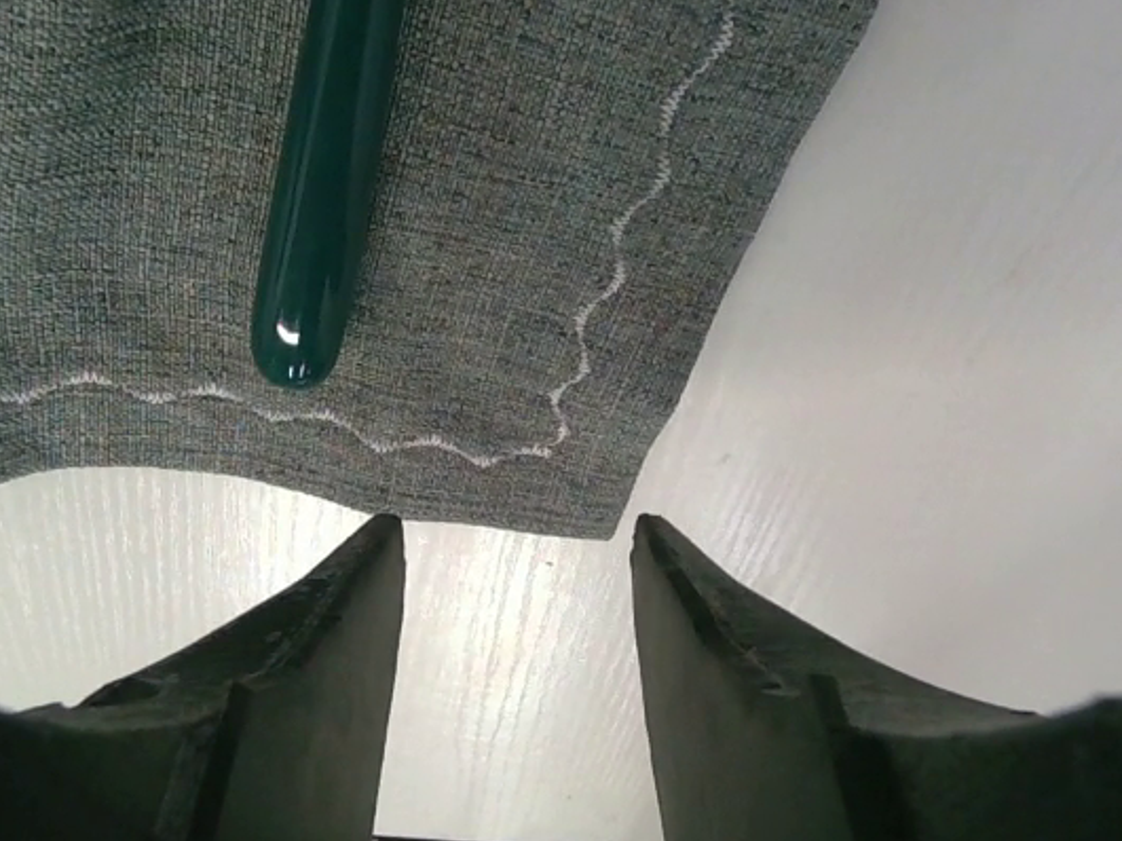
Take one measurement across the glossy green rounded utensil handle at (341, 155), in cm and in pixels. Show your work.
Real span ≈ 1.5 cm
Edge pixels: (284, 145), (379, 163)
Span in pixels = sqrt((379 - 284)^2 + (163 - 145)^2) = 97 px
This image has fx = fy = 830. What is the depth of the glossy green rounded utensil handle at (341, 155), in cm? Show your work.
Distance from the camera = focal length * real span / span in pixels = 830 * 1.5 / 97 = 12.8 cm
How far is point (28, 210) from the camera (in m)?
0.13
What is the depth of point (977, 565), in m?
0.20
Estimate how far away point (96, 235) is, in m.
0.14
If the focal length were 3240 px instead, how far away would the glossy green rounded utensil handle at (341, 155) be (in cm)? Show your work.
Distance from the camera = focal length * real span / span in pixels = 3240 * 1.5 / 97 = 50.1 cm
